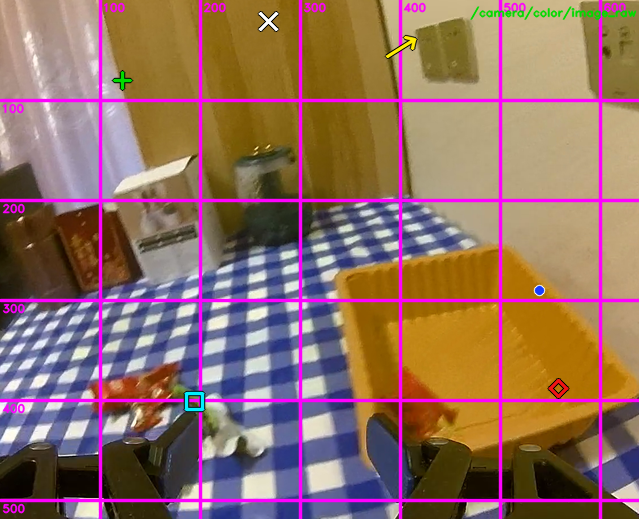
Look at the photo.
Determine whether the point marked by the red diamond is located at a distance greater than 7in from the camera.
yes
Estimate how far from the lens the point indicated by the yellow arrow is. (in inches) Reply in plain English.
The point indicated by the yellow arrow sits 24.9in from the camera.
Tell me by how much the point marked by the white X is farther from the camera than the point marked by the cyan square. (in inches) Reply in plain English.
With the point marked by the cyan square set to zero depth, the point marked by the white X sits at 12.8in.
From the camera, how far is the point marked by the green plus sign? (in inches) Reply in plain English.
The point marked by the green plus sign sits 26.5in from the camera.
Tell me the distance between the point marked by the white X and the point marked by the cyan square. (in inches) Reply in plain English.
The distance from the point marked by the white X to the point marked by the cyan square is 25.9in.
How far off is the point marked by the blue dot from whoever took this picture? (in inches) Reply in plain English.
Judging by eye, the point marked by the blue dot is 14.9in from the camera.
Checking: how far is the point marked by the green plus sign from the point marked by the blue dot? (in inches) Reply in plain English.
The point marked by the green plus sign and the point marked by the blue dot sit about 29.0in from each other.
